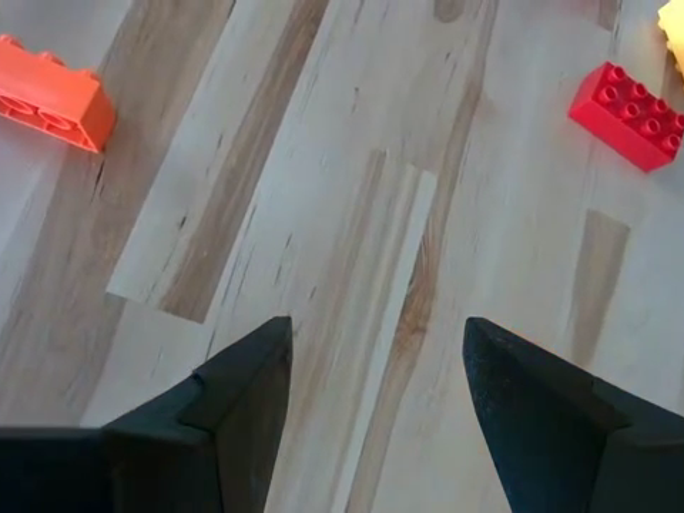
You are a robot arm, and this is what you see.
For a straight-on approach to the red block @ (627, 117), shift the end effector 0.151 metres right and 0.043 metres up.
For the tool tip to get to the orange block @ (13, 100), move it 0.146 metres left, 0.053 metres up and 0.102 metres forward.
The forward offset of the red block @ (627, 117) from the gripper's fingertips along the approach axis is 0.178 metres.
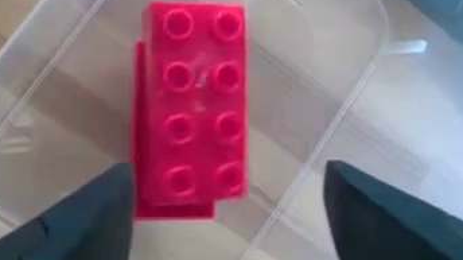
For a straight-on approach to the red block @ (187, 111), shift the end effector 0.012 metres left and 0.011 metres up.
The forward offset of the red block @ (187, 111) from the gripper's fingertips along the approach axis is 0.018 metres.
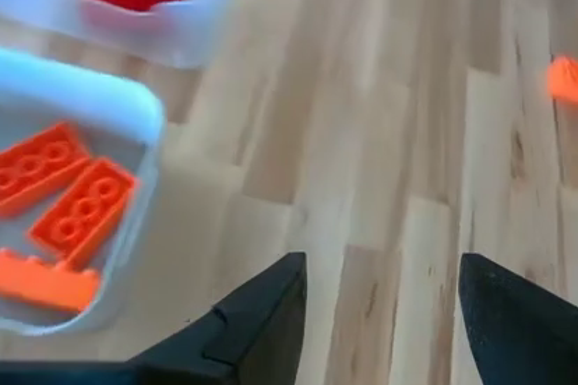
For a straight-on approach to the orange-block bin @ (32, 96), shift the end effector 0.207 metres left and 0.020 metres up.
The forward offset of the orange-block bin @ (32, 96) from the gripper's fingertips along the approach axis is 0.185 metres.
